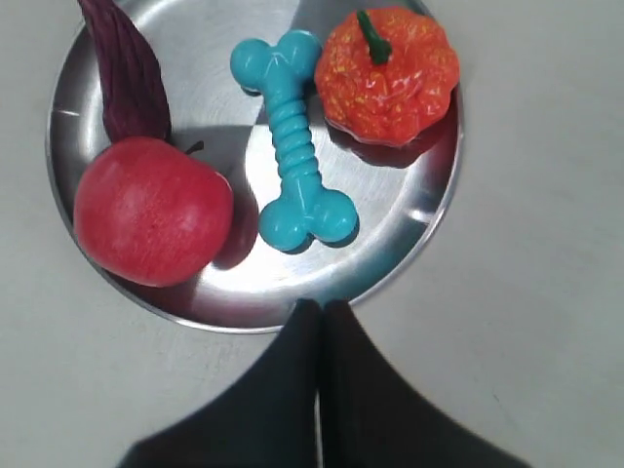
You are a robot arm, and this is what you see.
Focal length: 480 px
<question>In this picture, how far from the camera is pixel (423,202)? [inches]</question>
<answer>Pixel (423,202) appears at a camera distance of 12 inches.</answer>
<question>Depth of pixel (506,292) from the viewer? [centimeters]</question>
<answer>The estimated depth of pixel (506,292) from the camera is 29 centimeters.</answer>
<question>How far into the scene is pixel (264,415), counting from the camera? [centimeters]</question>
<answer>Pixel (264,415) sits 7 centimeters from the camera.</answer>
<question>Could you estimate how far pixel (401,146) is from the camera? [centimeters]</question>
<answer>Pixel (401,146) has a depth from the camera of 30 centimeters.</answer>
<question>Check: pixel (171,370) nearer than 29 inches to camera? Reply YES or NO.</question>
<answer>YES</answer>
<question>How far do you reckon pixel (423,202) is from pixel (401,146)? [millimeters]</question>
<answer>The actual distance between pixel (423,202) and pixel (401,146) is close to 38 millimeters.</answer>
